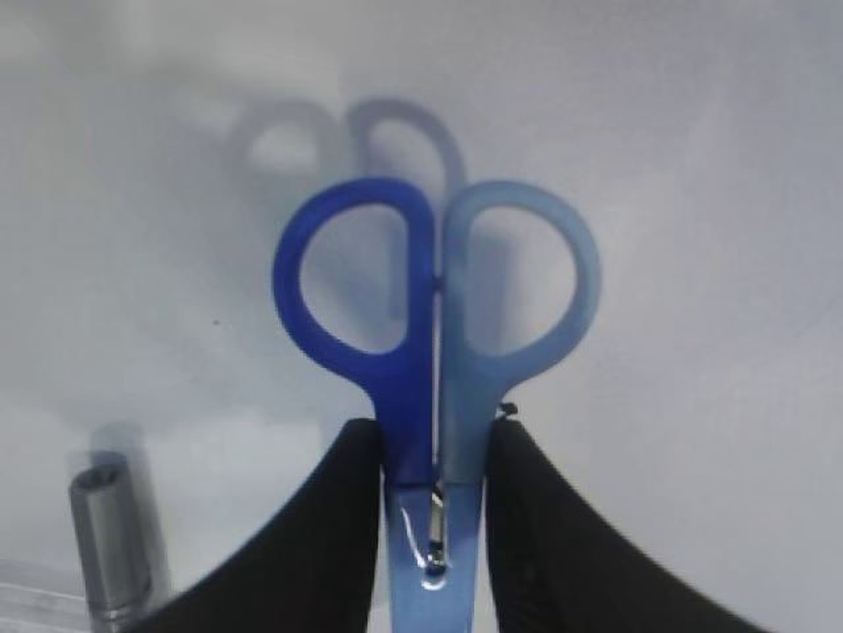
Estimate depth: the small blue plastic scissors. Round it.
=> Roughly 5 inches.
